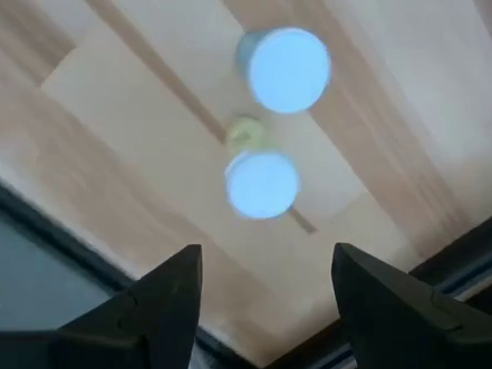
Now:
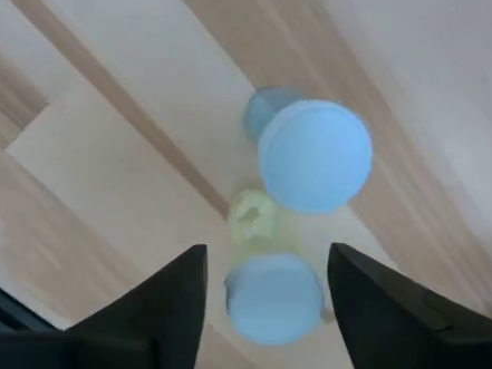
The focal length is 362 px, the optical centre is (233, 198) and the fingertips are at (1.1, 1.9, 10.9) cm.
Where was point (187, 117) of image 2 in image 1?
[189, 55]
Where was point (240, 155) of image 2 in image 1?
[234, 88]
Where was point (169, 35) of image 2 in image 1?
out of view
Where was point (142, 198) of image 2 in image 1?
[153, 126]
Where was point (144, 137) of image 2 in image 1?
[154, 73]
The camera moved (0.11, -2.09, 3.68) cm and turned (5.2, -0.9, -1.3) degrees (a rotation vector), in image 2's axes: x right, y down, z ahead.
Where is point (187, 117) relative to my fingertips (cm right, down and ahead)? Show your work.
Same point in image 1: (189, 55)
Lens distortion: small
Corrected for the turn = (189, 55) rotated by (-5.2, 0.9, 1.3) degrees = (199, 91)
Parallax in y = 91 - 117 = -26 px
Pixels from centre = 91 - 198 = -107 px
Depth = (focal length * move down - pixels from centre * move ahead) / parallax = (362 * (-2.09) - (-107) * 3.68) / (-26) = (-756.58 - (-393.76)) / (-26) = -362.82 / (-26) = 14.0 cm
Right of the camera = (x - centre x) * depth / focal length = (187 - 233) * 14.0 / 362 = -1.8 cm
Down from the camera = (y - centre y) * depth / focal length = (117 - 198) * 14.0 / 362 = -3.1 cm
Offset = (right, down, depth) - fingertips = (-1.8, -3.1, 14.0) - (1.1, 1.9, 10.9) = (-2.9, -5.0, 3.1) cm
Between the fingers? no
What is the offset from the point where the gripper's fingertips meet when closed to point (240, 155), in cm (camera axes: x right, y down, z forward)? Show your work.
Same point in image 1: (234, 88)
Lens distortion: small
Corrected for the turn = (234, 88) rotated by (-5.2, 0.9, 1.3) degrees = (242, 123)
Parallax in y = 123 - 155 = -32 px
Pixels from centre = 123 - 198 = -75 px
Depth = (focal length * move down - pixels from centre * move ahead) / parallax = (362 * (-2.09) - (-75) * 3.68) / (-32) = (-756.58 - (-276)) / (-32) = -480.58 / (-32) = 15.0 cm
Right of the camera = (x - centre x) * depth / focal length = (240 - 233) * 15.0 / 362 = 0.3 cm
Down from the camera = (y - centre y) * depth / focal length = (155 - 198) * 15.0 / 362 = -1.8 cm
Offset = (right, down, depth) - fingertips = (0.3, -1.8, 15.0) - (1.1, 1.9, 10.9) = (-0.8, -3.7, 4.1) cm
Between the fingers? no
